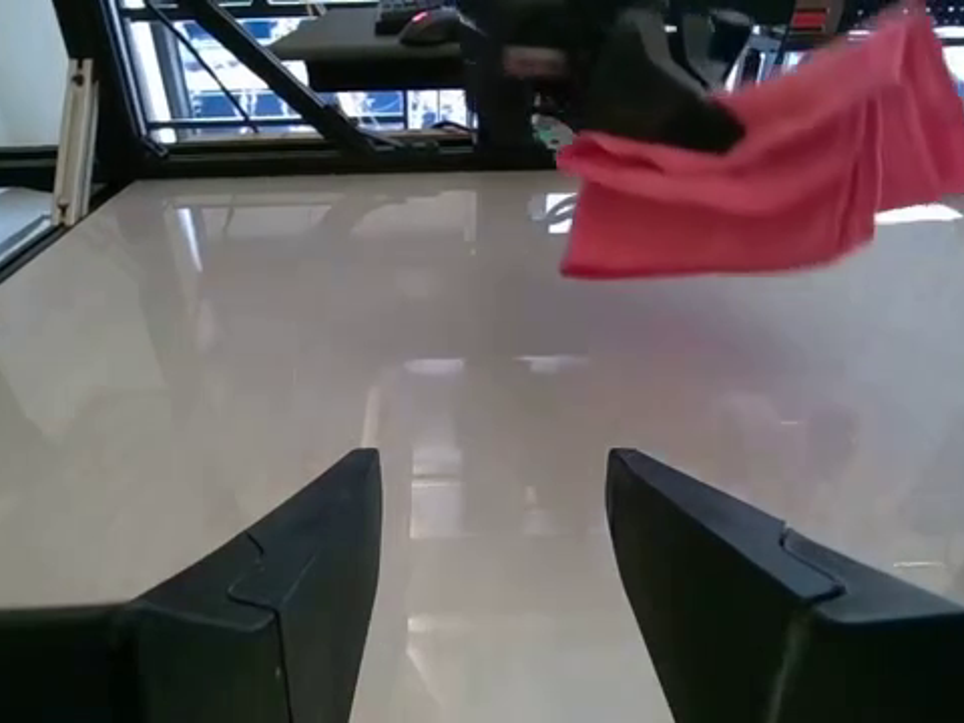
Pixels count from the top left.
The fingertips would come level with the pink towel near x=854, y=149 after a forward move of 17.5 centimeters.
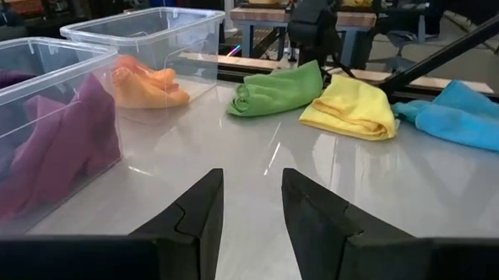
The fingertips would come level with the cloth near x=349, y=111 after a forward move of 35.0 centimeters.
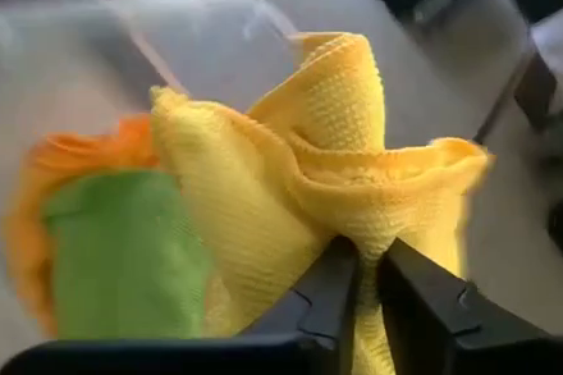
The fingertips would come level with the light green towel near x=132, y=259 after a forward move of 10.3 centimeters.
